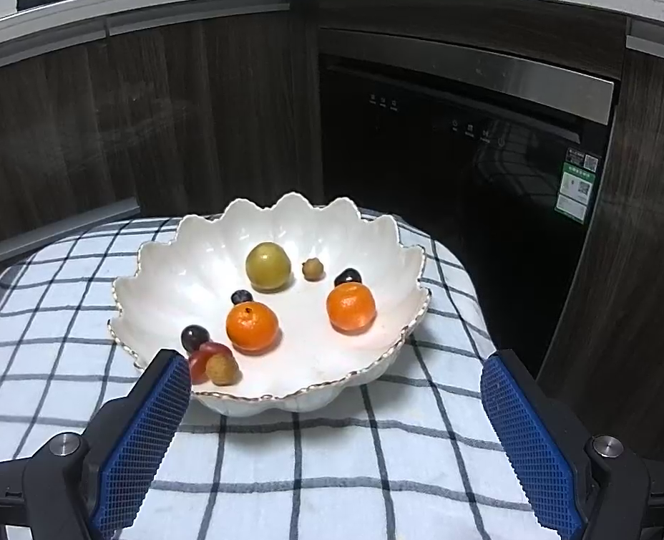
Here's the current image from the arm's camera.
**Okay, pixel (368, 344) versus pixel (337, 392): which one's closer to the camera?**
pixel (337, 392)

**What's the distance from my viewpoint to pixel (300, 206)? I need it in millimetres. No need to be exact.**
501

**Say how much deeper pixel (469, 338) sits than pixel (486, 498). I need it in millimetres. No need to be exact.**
138

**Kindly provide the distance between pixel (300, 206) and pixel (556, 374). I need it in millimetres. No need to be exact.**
453

